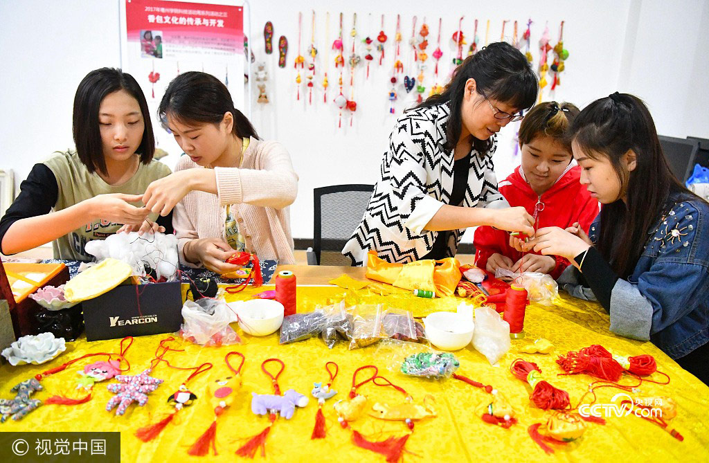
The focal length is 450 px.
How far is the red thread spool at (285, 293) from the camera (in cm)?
130.5
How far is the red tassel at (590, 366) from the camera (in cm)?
110.1
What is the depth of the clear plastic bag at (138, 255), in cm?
132.6
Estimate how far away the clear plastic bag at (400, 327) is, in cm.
123.9
